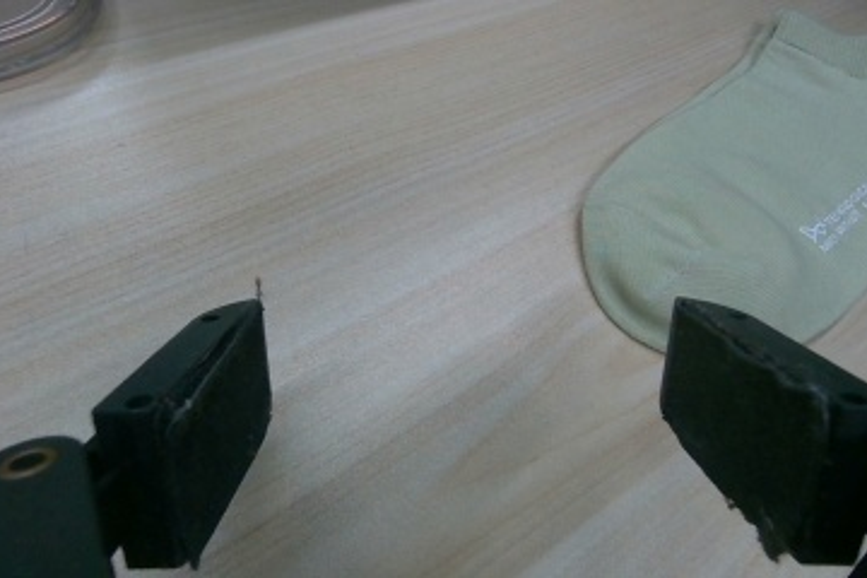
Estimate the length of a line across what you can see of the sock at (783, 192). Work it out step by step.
True span ≈ 8.6 cm
Edge pixels: (698, 94), (866, 287)
Span in the image = sqrt((866 - 698)^2 + (287 - 94)^2) = 256 px
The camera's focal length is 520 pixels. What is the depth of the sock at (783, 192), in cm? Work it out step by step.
Depth = focal length * true span / span in the image = 520 * 8.6 / 256 = 17.5 cm
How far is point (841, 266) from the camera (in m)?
0.165
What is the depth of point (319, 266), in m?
0.132
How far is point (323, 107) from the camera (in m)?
0.158
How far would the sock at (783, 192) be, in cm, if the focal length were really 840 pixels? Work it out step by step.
Depth = focal length * true span / span in the image = 840 * 8.6 / 256 = 28.2 cm
